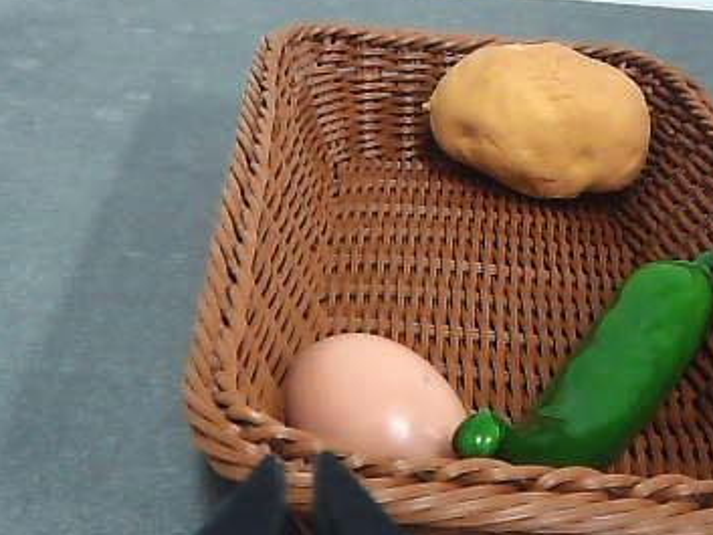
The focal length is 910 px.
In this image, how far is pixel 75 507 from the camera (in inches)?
10.33

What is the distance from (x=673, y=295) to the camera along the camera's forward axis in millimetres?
311

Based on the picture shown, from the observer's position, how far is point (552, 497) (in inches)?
8.27

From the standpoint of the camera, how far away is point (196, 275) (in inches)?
14.48

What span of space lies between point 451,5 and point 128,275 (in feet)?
1.43

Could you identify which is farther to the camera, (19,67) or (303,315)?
(19,67)

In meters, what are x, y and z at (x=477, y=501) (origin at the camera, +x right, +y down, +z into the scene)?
(0.027, 0.052, 0.207)

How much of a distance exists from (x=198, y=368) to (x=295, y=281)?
3.76 inches

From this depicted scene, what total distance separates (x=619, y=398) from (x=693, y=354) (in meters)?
0.04

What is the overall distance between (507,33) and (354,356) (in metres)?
0.46

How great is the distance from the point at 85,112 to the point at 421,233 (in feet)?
0.67

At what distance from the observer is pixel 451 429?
0.25m

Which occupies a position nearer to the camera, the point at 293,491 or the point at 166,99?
the point at 293,491

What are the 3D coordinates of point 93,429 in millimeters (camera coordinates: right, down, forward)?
(-84, 52, 289)

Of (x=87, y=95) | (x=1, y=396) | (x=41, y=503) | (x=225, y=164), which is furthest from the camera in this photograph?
(x=87, y=95)

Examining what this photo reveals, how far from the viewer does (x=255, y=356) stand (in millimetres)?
255

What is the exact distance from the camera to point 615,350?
293mm

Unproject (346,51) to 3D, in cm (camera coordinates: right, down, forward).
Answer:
(-0.5, -10.4, 44.1)

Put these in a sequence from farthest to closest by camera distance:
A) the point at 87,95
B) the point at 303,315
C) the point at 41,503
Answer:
the point at 87,95 → the point at 303,315 → the point at 41,503

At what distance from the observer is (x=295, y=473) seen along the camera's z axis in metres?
0.21

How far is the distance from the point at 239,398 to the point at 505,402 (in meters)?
0.12

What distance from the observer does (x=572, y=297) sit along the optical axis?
36.6 centimetres
